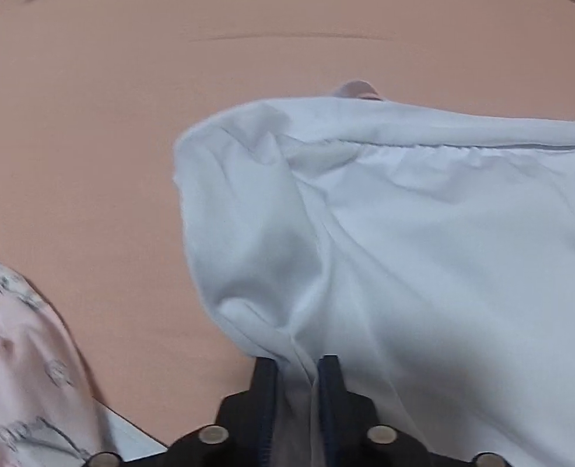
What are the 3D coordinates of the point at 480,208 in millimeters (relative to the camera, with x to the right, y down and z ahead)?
(82, -12, 137)

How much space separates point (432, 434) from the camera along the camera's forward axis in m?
0.107

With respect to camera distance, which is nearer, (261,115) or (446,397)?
(446,397)

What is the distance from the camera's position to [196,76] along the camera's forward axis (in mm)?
195

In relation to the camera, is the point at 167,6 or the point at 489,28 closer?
the point at 489,28

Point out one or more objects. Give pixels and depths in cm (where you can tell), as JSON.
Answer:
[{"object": "pink printed garment", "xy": [3, 374]}, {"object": "pink bed", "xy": [79, 118], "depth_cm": 18.8}, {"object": "white garment", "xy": [504, 281], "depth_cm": 12.5}]

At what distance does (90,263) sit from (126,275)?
0.070 ft

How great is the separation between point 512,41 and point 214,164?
0.261m

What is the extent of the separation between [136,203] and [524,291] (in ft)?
0.572

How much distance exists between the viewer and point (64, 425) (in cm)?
9.5

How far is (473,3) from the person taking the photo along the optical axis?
24.9 centimetres

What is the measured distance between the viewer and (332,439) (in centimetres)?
7.5

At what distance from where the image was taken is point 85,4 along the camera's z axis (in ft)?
0.948

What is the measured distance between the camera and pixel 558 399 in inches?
3.99

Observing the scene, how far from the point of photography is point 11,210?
15.9 cm

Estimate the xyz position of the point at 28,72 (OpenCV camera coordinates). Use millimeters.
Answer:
(-228, -150, 231)

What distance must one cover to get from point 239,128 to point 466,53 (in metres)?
0.172

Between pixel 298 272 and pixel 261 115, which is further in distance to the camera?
pixel 261 115
